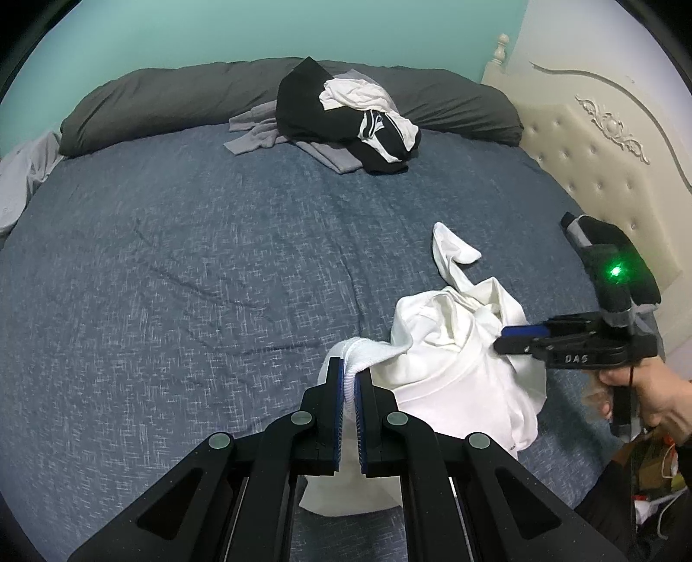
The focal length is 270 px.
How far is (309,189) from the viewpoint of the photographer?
0.482 metres

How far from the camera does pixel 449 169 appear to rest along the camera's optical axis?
2.147 feet

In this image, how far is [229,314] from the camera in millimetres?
309

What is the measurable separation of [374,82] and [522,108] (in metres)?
0.736

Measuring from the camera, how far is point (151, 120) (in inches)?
19.78

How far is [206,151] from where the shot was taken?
519mm

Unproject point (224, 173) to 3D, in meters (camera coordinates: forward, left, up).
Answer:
(0.474, 0.257, 0.249)

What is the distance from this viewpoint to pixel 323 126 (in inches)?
22.04

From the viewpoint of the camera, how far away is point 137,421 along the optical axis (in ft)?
0.678

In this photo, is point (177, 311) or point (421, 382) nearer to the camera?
point (421, 382)

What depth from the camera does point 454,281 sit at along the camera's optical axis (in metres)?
0.382

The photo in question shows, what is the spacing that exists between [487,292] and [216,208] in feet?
1.530

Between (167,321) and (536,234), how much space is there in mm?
783

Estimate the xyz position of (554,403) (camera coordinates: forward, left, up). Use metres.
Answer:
(0.304, -0.329, -0.178)

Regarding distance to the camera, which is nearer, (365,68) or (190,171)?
(190,171)

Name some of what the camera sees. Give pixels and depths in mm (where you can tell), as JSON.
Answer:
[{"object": "cream tufted headboard", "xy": [596, 143]}, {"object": "crumpled white T-shirt", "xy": [450, 346], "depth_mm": 225}, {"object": "long dark grey pillow", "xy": [151, 103]}]

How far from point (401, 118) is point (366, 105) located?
0.378 ft

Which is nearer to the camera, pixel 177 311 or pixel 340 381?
pixel 340 381
